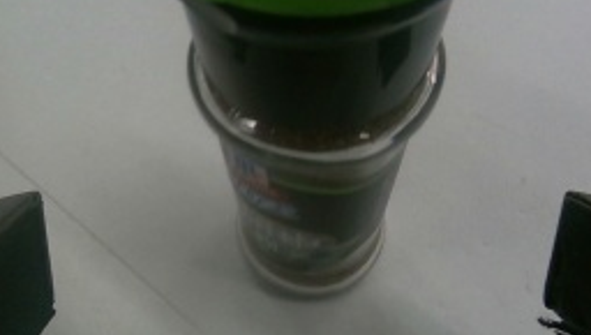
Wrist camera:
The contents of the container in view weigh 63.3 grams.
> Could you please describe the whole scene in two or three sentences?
A small clear container with dark contents, a label and a green top stands upright on a pale, whitish surface. Dark gripper fingers are visible at the left and right edges of the view. The image is somewhat blurry, and a thin line runs across the surface at the lower left.
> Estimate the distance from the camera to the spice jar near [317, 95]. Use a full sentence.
As far as I can tell, the spice jar near [317, 95] is 2.7 in from the camera.
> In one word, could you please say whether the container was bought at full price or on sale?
Unknown
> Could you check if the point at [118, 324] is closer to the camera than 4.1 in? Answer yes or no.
no
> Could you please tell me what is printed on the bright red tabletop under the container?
The surface under the container is actually whitish grey, not bright red.
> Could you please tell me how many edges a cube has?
A cube has twelve edges.
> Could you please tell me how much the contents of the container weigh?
63.3 grams
